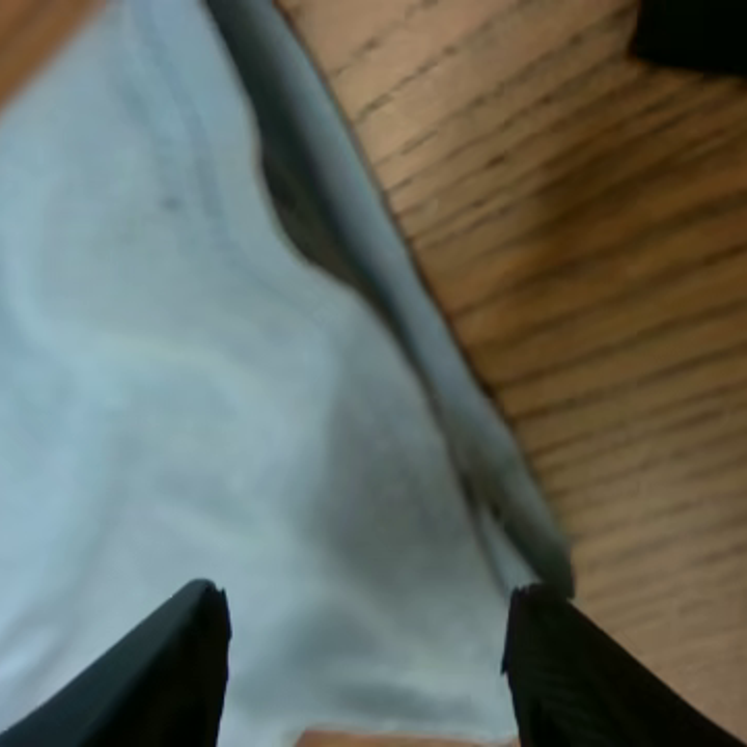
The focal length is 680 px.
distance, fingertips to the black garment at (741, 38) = 0.111 m
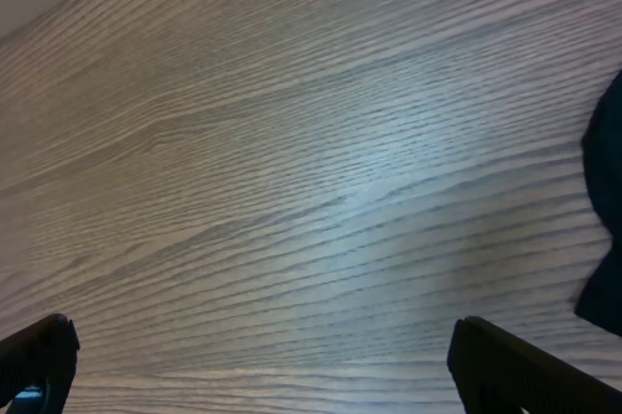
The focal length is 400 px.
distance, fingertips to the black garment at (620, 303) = 0.249 m
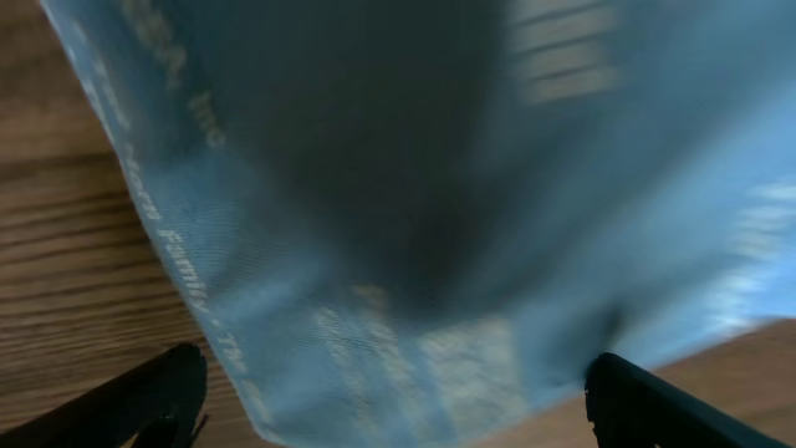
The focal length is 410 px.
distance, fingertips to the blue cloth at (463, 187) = 0.047 m
